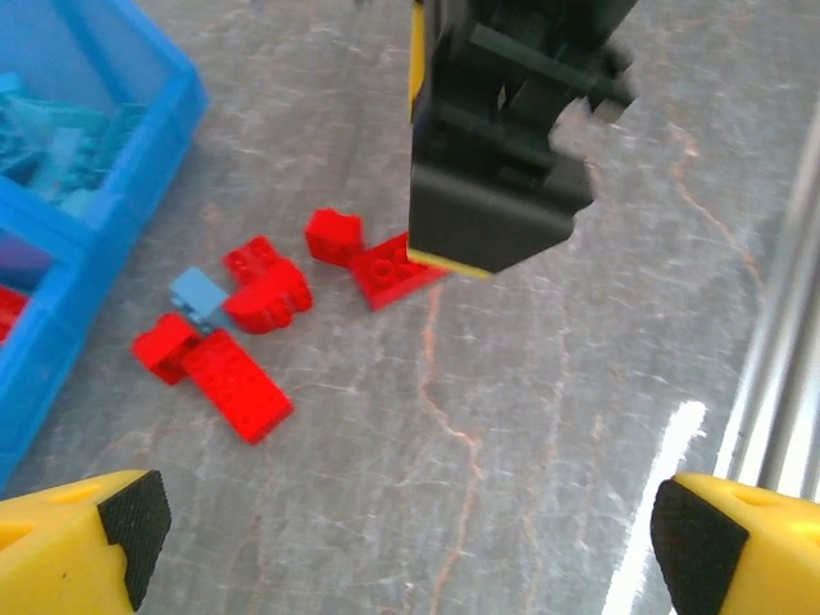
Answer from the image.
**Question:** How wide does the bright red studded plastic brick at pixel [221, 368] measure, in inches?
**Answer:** About 1.2in across.

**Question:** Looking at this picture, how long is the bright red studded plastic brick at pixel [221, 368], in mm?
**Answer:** Roughly 65mm at its longest.

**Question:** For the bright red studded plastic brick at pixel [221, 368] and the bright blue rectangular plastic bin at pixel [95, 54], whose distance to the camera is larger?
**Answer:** The bright blue rectangular plastic bin is further.

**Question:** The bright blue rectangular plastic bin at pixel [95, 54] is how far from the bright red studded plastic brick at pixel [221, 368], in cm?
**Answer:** It comes to 23.7cm.

